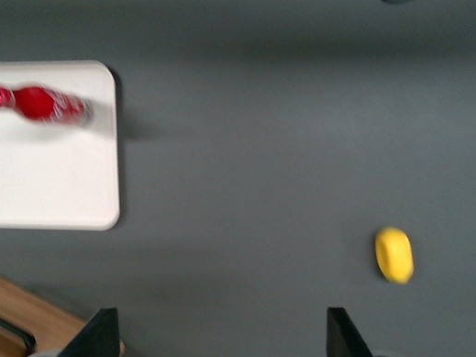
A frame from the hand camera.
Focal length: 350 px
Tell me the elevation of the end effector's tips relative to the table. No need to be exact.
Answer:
0.43 meters
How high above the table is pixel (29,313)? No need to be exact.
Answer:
0.06 meters
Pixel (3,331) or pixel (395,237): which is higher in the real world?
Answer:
Pixel (3,331)
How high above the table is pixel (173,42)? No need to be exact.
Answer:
0.00 meters
